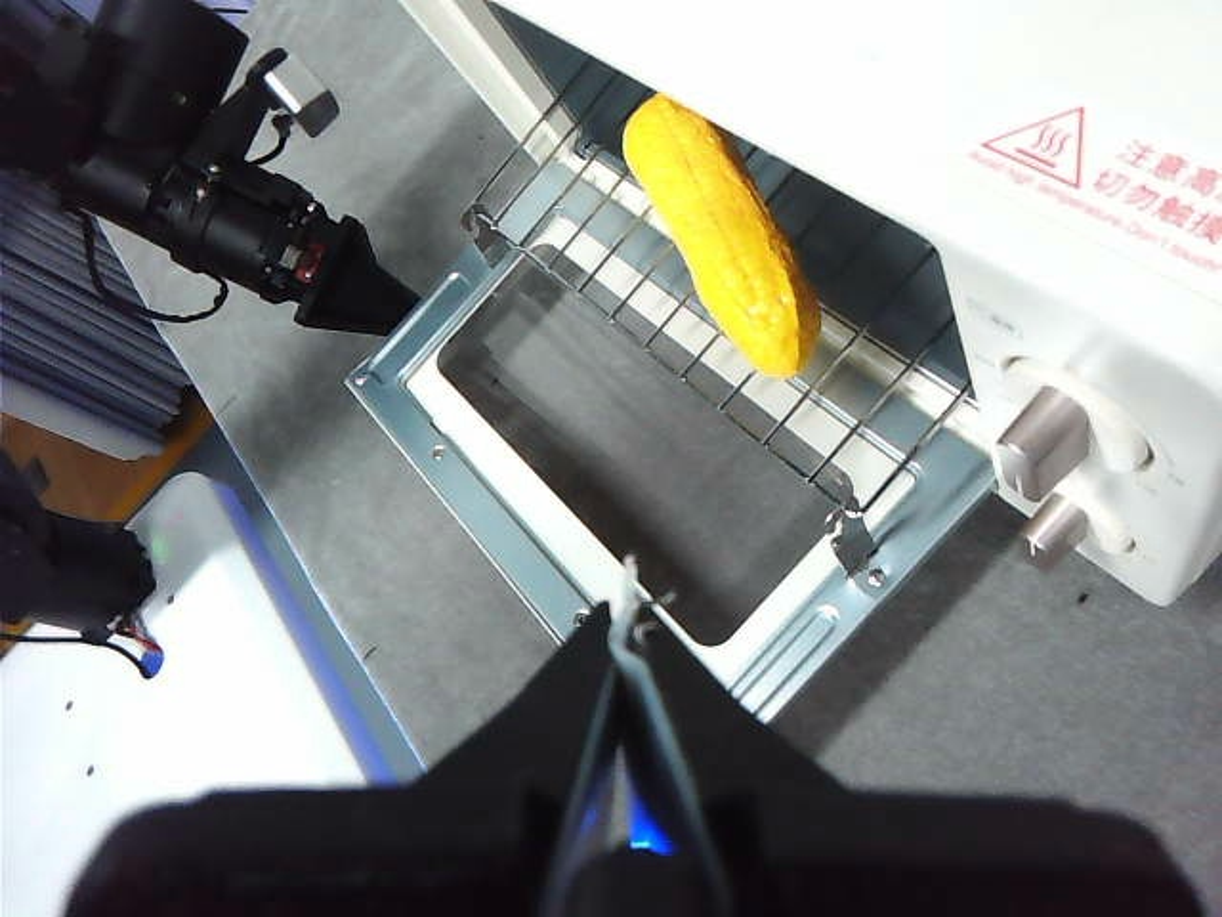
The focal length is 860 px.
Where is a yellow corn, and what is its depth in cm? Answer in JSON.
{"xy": [684, 163], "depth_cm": 31.8}
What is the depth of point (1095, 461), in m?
0.210
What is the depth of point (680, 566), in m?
0.391
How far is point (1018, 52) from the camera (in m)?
0.176
